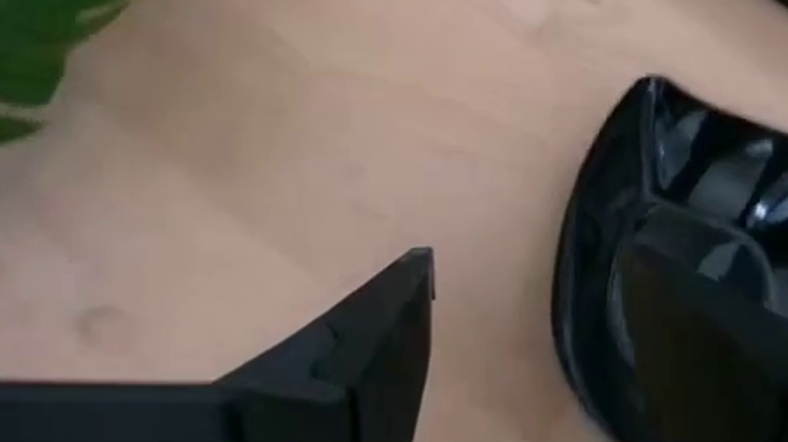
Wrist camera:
[request] What left-right shift would put the TCP in line with the glossy black wavy-edged plate at (746, 177) in cm? Format: JSON Use signs: + is left.
[reply] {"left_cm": -6.0}
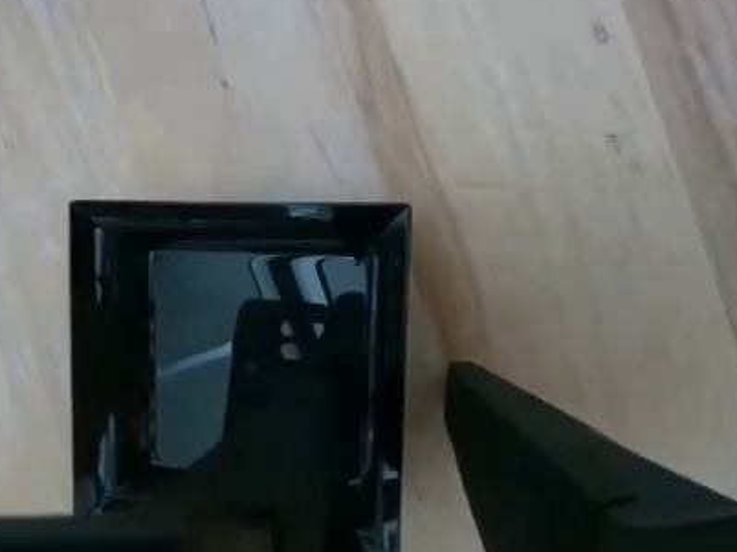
[request] What left-right shift would put the TCP in line with the square black plate at (237, 356) in cm? Format: JSON Positive means left.
[reply] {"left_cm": 2.6}
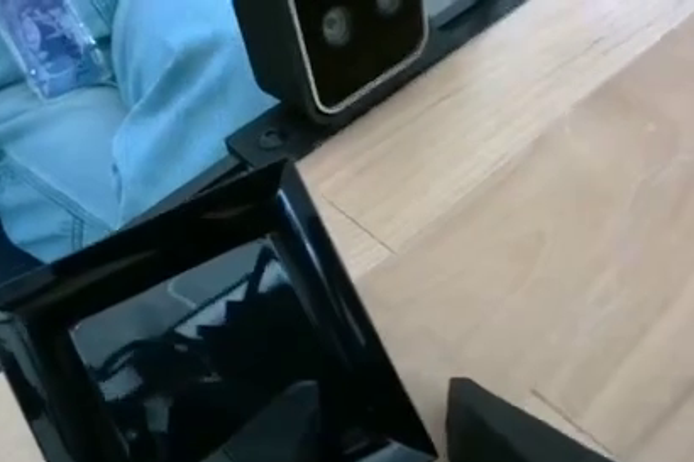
[request] What left-right shift would put the TCP in line with the glossy black square mini plate at (203, 366) in cm? Format: JSON Count left as positive.
[reply] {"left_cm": 3.3}
